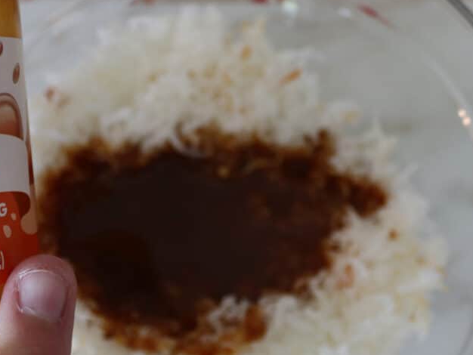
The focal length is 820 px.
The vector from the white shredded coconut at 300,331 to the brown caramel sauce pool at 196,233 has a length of 5.5 cm.
